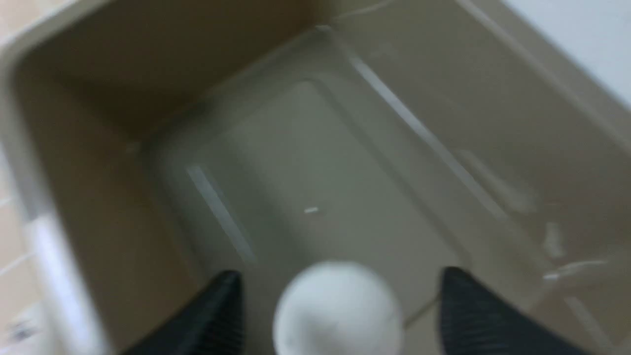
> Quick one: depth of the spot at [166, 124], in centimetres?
32
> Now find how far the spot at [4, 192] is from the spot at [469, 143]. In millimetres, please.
315
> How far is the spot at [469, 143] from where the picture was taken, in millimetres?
275
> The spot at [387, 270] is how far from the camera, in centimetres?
26
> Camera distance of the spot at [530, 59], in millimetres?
202
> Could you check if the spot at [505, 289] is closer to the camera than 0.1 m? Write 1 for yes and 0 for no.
0
